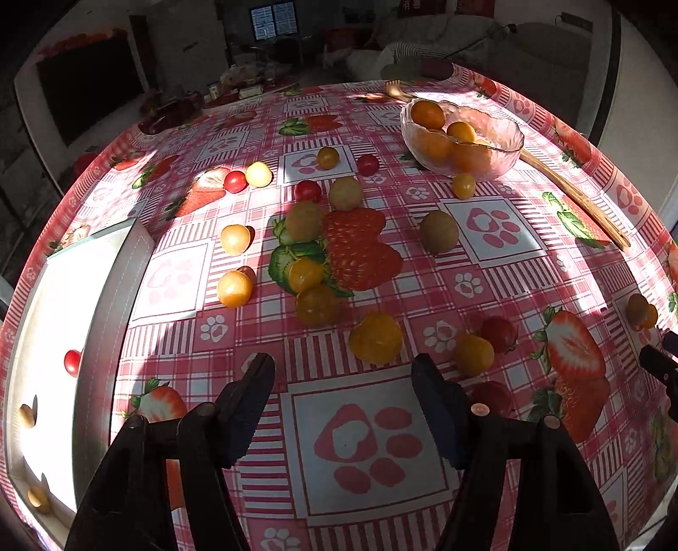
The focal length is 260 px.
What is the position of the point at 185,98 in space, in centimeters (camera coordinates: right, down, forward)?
(-213.2, -261.0, 236.9)

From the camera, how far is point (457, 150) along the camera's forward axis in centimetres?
16.8

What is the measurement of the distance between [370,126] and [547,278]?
26.8cm

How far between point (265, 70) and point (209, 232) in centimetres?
201.0

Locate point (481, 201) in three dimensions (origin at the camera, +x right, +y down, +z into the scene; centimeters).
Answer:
(11.8, -7.5, 19.1)

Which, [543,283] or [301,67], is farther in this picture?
[301,67]

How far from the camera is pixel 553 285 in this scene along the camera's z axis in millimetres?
139

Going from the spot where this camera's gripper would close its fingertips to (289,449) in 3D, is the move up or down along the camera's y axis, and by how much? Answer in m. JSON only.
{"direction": "down", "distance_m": 0.040}

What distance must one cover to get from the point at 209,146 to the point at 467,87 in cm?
51.8

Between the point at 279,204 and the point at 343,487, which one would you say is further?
the point at 279,204

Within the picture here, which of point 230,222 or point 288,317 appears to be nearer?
point 288,317

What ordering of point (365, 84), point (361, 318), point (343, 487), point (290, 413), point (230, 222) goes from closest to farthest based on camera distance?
1. point (343, 487)
2. point (290, 413)
3. point (361, 318)
4. point (230, 222)
5. point (365, 84)

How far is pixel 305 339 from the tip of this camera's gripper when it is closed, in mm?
21

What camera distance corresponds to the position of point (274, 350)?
13.3 centimetres

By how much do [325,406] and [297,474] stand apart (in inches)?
1.43

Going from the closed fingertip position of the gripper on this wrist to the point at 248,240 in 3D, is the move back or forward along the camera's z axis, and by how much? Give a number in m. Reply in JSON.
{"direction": "forward", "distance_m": 0.040}

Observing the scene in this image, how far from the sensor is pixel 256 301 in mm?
152

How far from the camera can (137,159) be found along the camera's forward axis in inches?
14.14

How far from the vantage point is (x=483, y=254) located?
0.159m

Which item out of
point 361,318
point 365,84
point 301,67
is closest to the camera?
point 361,318

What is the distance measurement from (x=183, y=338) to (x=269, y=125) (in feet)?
1.087

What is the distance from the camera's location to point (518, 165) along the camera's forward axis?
0.751 feet

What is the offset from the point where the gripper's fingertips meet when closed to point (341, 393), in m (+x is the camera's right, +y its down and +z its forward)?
(0.000, 0.015, -0.012)

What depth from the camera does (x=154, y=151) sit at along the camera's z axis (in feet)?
1.194

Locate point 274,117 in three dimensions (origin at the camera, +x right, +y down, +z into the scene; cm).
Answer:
(-10.8, -28.0, 34.8)

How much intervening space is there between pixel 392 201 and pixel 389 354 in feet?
0.417

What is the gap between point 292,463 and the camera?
10.0 cm
